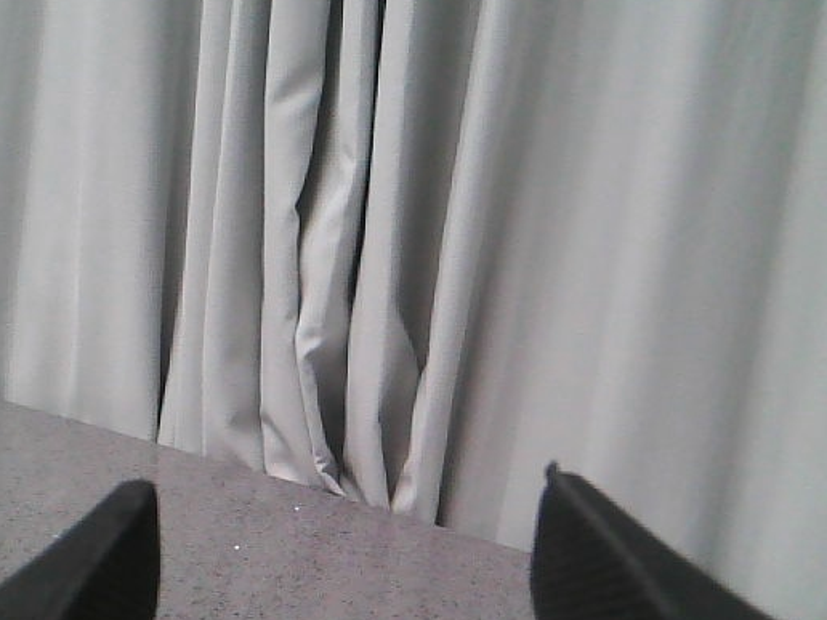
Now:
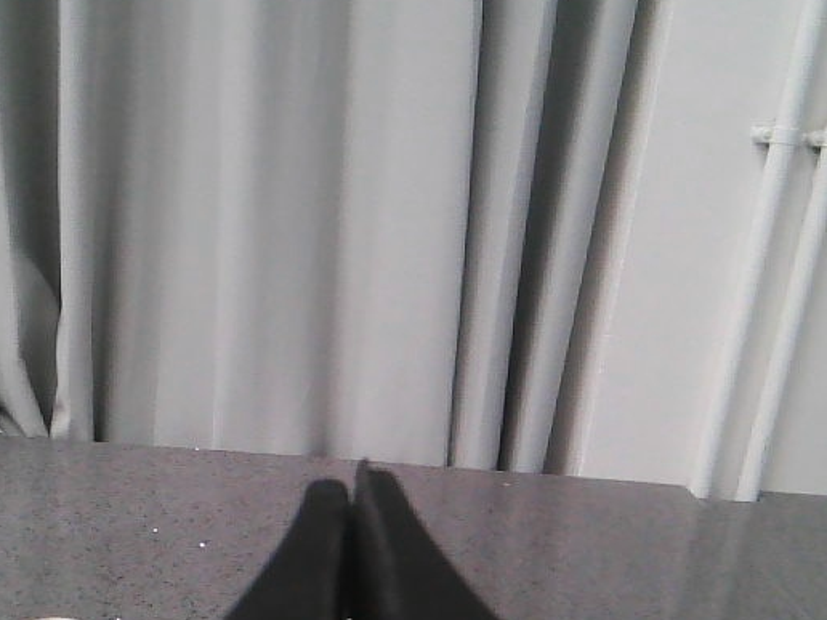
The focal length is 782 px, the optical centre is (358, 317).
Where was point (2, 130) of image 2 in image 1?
[398, 183]
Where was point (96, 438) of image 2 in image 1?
[438, 523]
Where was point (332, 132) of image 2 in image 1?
[771, 201]
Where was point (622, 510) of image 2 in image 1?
out of view
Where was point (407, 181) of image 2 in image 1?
out of view
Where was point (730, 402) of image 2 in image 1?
out of view
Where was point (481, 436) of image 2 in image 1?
out of view
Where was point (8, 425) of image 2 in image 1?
[352, 490]
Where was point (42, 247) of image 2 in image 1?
[415, 307]
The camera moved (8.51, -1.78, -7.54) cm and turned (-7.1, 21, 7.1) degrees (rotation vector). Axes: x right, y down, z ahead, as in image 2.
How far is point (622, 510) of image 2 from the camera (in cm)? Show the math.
Same point in image 1: out of view, so can't triangulate
Depth: about 73.1 cm
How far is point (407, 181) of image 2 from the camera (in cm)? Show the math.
Same point in image 1: out of view, so can't triangulate
Depth: about 70.5 cm
